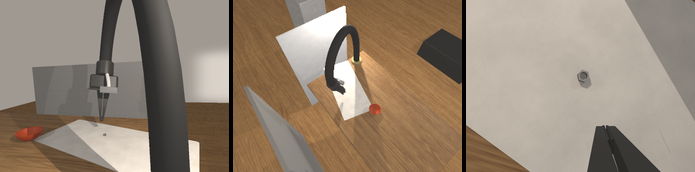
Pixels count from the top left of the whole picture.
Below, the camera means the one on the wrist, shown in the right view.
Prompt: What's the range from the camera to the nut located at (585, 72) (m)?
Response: About 0.144 metres.

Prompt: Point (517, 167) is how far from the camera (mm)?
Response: The depth is 133 millimetres.

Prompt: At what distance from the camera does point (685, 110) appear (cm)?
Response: Point (685, 110) sits about 15.7 centimetres away.

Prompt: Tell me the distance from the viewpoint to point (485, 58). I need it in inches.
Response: Approximately 5.5 inches.

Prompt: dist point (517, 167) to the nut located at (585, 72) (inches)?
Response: roughly 3.8 inches

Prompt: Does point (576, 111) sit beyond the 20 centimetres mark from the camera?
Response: No

